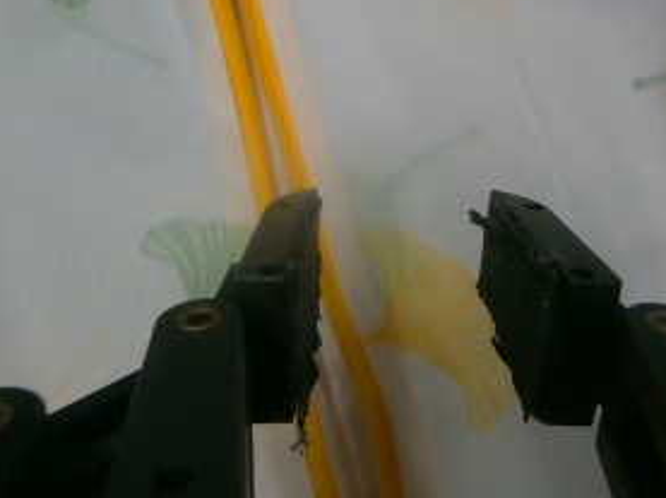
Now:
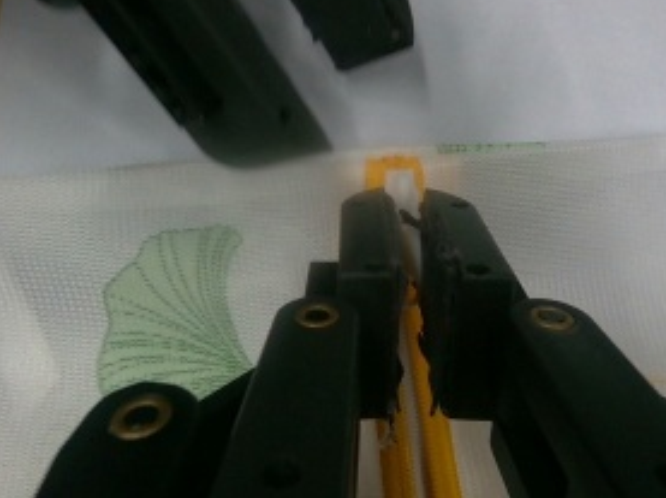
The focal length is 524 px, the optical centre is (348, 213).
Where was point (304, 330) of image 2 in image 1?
on the gripper
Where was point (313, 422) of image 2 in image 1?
on the gripper
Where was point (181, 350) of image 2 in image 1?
out of view
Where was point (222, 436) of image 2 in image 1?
on the gripper
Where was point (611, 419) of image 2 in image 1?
on the gripper
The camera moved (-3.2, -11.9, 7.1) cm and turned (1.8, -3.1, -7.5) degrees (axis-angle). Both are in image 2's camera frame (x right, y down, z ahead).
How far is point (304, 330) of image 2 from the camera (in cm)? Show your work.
Match in image 1: it moves with the camera, so can't triangulate
Depth by eye ~ 6.7 cm
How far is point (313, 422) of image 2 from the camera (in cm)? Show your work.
Match in image 1: it moves with the camera, so can't triangulate
Depth by eye ~ 5.2 cm
